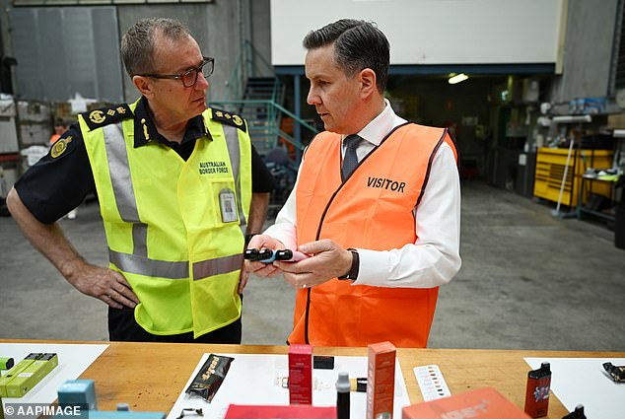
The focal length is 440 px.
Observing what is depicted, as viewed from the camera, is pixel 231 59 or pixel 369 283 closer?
pixel 369 283

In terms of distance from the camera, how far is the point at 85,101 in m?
9.65

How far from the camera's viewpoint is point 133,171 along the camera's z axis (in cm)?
150

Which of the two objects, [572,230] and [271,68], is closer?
[572,230]

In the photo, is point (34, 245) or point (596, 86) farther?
point (596, 86)

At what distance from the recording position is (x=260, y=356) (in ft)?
4.18

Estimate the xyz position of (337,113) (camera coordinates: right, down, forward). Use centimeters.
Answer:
(8, -30, 138)

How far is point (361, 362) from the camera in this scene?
1.23 meters

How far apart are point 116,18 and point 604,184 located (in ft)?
37.6

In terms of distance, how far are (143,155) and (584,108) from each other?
8.50 metres

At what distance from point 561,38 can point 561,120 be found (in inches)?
78.5

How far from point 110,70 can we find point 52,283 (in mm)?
8463

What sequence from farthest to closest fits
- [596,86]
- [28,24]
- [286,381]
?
[28,24], [596,86], [286,381]

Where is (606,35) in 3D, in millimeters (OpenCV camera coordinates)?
(5056, -2981, 7562)

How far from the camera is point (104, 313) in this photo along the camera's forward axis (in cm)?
383

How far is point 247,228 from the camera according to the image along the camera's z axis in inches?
76.6

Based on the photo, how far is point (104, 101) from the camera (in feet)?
35.5

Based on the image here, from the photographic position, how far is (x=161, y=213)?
4.97 ft

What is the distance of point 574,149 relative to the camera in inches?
298

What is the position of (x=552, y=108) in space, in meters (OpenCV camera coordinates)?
(5.02, -2.10, 9.20)

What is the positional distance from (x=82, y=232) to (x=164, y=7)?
7159 mm

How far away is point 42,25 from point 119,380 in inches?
512

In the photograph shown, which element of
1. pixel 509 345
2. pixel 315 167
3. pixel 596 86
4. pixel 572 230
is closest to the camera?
pixel 315 167
